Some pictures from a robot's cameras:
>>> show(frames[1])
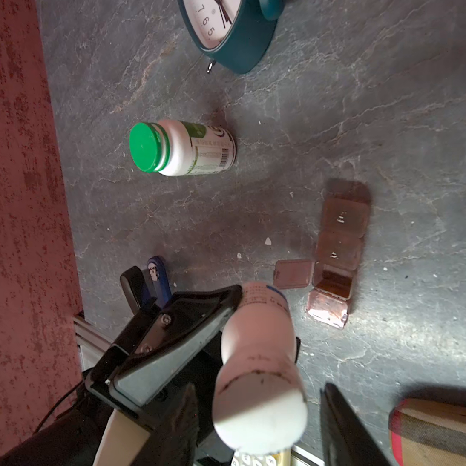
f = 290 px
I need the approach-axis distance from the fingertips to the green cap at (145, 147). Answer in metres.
0.203 meters.

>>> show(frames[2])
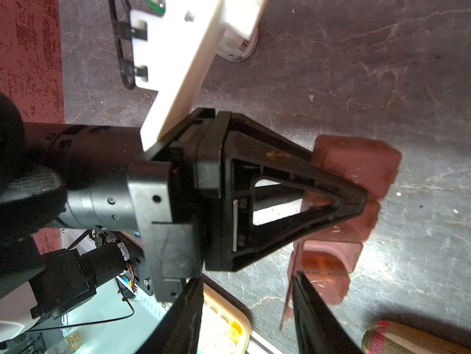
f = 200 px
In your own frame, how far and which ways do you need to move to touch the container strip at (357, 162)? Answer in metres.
Right 0.059 meters / up 0.046 meters / forward 0.031 meters.

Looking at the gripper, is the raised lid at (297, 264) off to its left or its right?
Right.

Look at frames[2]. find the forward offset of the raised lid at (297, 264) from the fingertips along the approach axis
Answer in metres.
0.024 meters.

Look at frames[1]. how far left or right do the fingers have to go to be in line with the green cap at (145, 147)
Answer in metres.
Left 0.094 meters.

